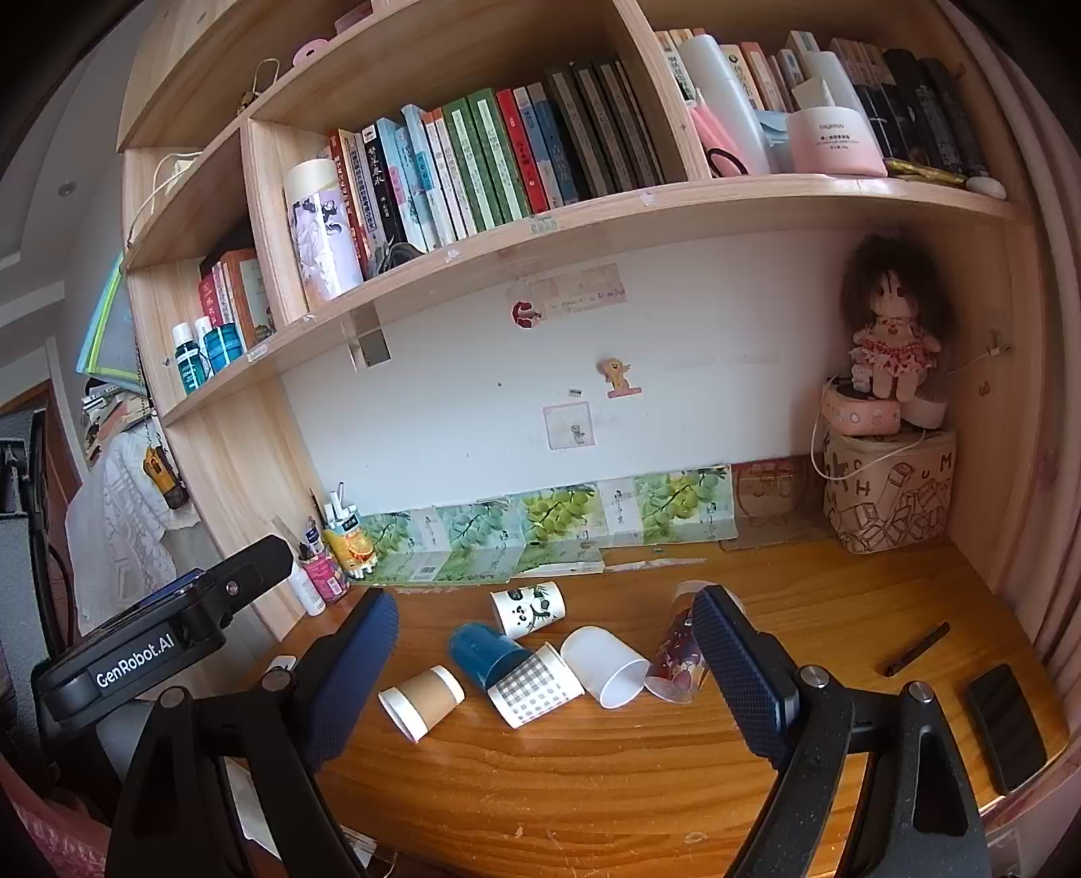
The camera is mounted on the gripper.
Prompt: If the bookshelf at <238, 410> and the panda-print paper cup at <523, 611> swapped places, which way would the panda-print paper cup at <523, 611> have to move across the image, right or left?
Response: left

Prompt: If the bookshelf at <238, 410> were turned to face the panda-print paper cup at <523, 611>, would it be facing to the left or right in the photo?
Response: right

